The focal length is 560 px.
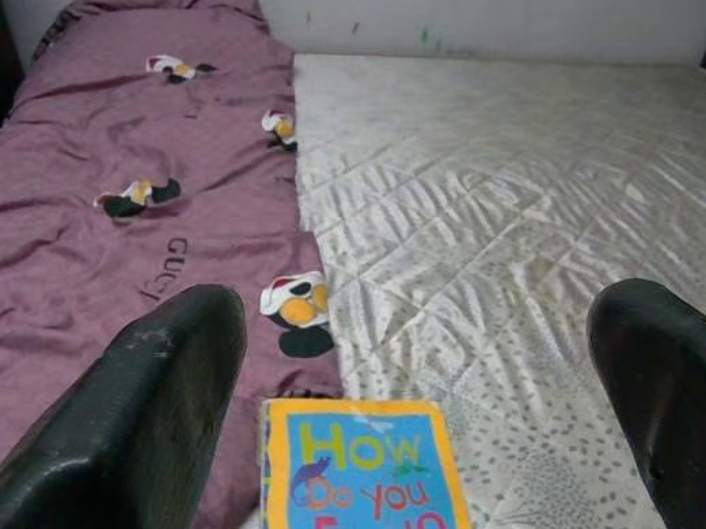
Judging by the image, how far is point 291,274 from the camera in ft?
2.053

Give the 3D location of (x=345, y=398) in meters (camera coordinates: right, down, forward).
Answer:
(-0.007, 0.126, 0.517)

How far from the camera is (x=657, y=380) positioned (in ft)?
0.253

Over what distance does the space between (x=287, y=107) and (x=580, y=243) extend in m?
0.571

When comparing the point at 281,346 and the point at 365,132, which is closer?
the point at 281,346

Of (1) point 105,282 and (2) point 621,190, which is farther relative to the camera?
(2) point 621,190

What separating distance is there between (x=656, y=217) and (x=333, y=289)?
20.90 inches

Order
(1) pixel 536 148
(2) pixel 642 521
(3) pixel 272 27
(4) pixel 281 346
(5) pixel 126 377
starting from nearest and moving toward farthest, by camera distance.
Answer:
(5) pixel 126 377 < (2) pixel 642 521 < (4) pixel 281 346 < (1) pixel 536 148 < (3) pixel 272 27

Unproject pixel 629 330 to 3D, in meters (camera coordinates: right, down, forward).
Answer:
(0.044, 0.011, 0.085)

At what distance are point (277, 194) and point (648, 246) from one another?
1.717 ft

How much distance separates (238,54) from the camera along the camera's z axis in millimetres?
1141

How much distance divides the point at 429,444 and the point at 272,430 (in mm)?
134

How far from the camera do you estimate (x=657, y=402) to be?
0.078 meters

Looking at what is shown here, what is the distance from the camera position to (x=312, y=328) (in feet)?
1.853

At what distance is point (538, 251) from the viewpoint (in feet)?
2.386

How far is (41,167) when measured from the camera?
31.46 inches

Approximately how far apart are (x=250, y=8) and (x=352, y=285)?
85.9 centimetres

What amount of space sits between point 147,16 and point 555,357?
105.2 cm

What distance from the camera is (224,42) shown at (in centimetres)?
115.5

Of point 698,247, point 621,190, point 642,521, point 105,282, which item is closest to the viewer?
point 642,521

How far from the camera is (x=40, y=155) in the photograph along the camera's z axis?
2.692ft

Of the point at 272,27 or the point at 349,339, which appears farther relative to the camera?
the point at 272,27

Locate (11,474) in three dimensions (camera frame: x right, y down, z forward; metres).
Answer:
(-0.035, 0.022, 0.058)
